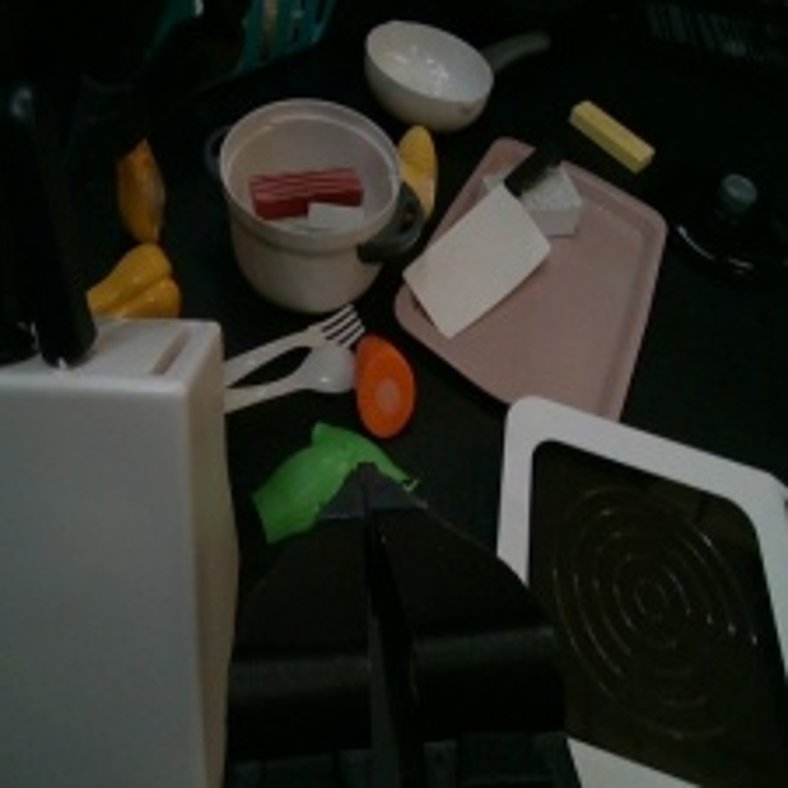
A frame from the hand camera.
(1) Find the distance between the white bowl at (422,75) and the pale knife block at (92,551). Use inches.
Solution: It's about 16.0 inches.
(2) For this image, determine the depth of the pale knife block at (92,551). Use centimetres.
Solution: The pale knife block at (92,551) sits about 14.2 centimetres away.
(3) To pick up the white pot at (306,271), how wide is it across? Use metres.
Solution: Best guess: 0.103 metres.
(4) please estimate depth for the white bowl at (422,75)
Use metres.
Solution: That's 0.450 metres.
